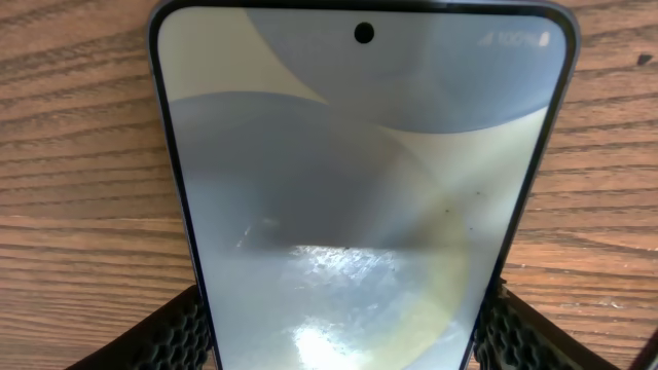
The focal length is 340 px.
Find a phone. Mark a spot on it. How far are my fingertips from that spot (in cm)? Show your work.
Where the fingertips would meet: at (326, 304), depth: about 9.5 cm
Phone: at (360, 112), depth: about 6.2 cm
Ahead = object depth - fingertip depth = 6.2 - 9.5 = -3.3 cm
Right of the fingertips: about 0.7 cm
Down from the fingertips: about -4.7 cm
Straight-line distance = sqrt(ahead^2 + right^2 + down^2) = sqrt((-3.3)^2 + 0.7^2 + (-4.7)^2) = 5.8 cm
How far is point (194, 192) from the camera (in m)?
0.071
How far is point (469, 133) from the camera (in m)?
0.063
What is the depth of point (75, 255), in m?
0.128
